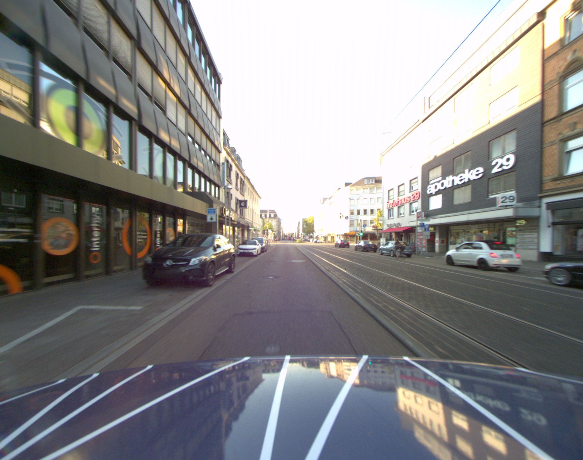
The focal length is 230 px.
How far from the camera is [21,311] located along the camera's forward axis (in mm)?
4885

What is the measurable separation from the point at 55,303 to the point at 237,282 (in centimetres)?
495

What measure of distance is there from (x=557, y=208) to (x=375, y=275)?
13.6 meters

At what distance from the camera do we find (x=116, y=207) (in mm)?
9614

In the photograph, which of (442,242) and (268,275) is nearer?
(268,275)

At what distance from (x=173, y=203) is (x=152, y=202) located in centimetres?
148

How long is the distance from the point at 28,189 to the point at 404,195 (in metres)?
35.6

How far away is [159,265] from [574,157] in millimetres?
22586

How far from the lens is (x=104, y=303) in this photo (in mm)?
5590

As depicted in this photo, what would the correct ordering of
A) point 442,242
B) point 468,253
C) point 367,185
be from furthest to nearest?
point 367,185, point 442,242, point 468,253

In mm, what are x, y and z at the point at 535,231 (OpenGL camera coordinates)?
(16124, -107, -15482)

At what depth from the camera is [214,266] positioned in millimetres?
7577

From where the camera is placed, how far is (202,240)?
8332 mm

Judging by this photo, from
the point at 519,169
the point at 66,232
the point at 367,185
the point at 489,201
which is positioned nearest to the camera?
the point at 66,232

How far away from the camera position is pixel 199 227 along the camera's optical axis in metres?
21.3

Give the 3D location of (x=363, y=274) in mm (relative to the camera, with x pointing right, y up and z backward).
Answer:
(3114, -1953, -9926)

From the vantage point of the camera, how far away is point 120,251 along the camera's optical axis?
969 centimetres

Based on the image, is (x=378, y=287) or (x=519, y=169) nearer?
(x=378, y=287)

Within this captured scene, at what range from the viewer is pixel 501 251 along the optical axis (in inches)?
441

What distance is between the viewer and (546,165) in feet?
49.3

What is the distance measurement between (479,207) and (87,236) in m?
26.4

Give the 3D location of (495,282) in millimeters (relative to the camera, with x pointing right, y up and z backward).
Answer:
(7394, -1911, -8353)

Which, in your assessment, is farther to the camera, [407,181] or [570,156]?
[407,181]
